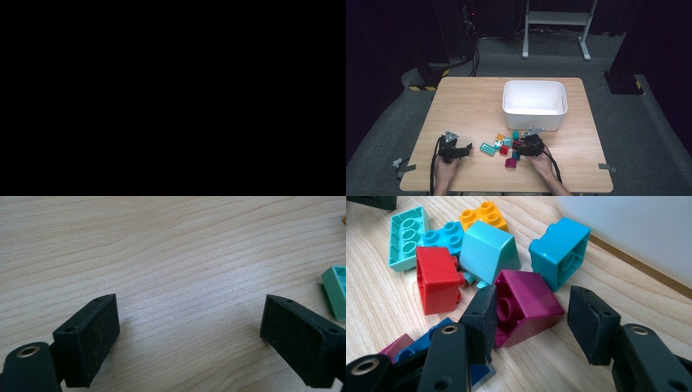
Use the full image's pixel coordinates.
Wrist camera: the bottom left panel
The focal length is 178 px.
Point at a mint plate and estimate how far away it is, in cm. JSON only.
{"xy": [336, 291], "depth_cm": 10.0}
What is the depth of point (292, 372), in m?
0.091
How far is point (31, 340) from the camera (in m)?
0.098
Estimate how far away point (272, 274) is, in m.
0.120
